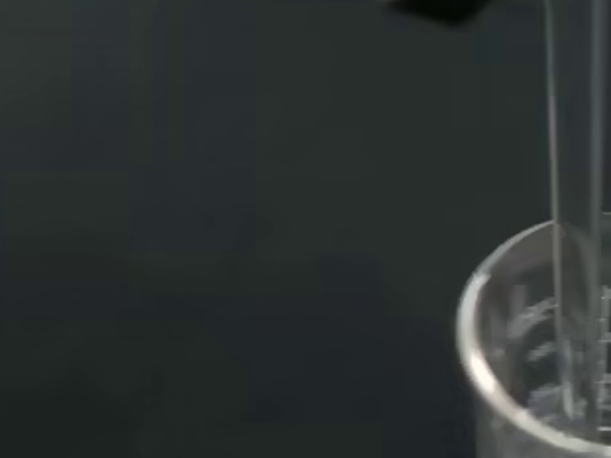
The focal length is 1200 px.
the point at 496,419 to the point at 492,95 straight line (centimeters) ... 23.5
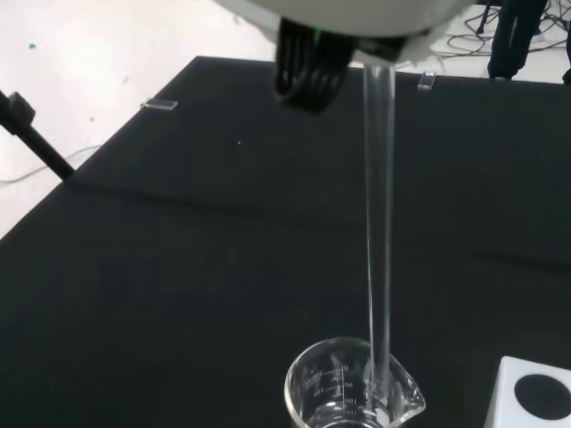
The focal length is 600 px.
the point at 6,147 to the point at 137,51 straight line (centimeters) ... 82.6
